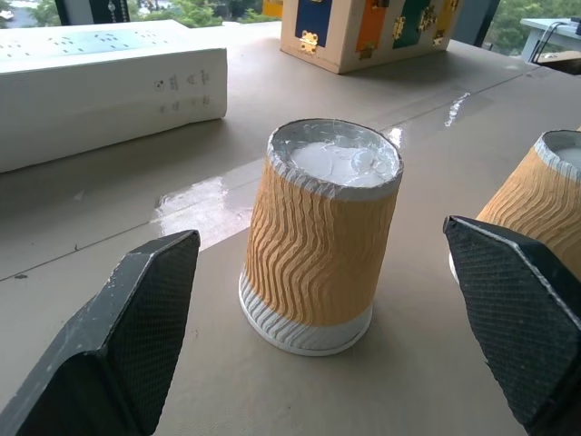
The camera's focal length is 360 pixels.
Q: Tell me whether pixel [183, 254] is closer to the camera than pixel [28, 168]. (yes/no)
A: Yes.
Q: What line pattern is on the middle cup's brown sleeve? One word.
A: Wavy
Q: For this image, determine the depth of the spot at [323, 236]. I need it in centimeters. No need to be exact.
A: 13 centimeters.
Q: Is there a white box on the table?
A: Yes, there is a white box on the left side of the table.
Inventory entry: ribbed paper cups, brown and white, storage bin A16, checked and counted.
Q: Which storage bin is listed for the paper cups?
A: The paper cups are listed in storage bin A16.
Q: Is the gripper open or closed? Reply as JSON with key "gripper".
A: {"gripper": "open"}
Q: Tell me how far it is between the spot at [323, 236] and pixel [314, 134]. I need it in centimeters. No need to be exact.
A: 5 centimeters.
